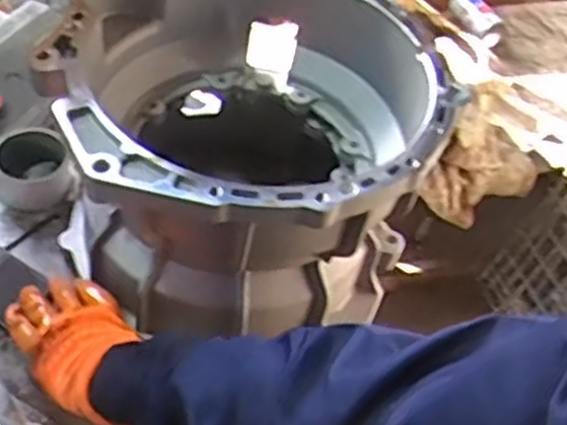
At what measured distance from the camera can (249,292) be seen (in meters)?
0.664

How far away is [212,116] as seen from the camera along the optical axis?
884mm

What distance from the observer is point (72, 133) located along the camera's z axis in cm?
54.8

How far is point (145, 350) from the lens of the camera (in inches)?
20.55

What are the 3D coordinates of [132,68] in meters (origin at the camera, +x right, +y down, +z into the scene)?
(-0.148, -0.142, 0.731)

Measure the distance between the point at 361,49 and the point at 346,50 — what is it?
17mm

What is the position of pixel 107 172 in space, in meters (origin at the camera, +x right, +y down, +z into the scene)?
(-0.124, -0.028, 0.522)

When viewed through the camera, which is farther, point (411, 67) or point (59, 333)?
point (411, 67)

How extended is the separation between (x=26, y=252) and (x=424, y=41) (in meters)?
0.450

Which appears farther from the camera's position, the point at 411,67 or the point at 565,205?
the point at 565,205

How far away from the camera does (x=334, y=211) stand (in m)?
0.533

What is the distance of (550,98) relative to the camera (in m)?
1.685

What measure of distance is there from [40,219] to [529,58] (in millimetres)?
1347

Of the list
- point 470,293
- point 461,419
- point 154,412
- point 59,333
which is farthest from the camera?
point 470,293

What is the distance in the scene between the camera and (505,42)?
72.63 inches

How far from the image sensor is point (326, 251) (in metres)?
0.624

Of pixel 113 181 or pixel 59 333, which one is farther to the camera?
pixel 59 333

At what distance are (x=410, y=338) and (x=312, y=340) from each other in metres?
0.051

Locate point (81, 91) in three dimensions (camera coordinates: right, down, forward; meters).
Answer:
(-0.156, -0.094, 0.573)

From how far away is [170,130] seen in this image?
900mm

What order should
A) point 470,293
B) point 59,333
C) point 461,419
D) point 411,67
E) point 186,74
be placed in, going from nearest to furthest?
point 461,419
point 59,333
point 411,67
point 186,74
point 470,293

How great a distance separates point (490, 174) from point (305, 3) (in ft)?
2.538

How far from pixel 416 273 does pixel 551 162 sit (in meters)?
0.448
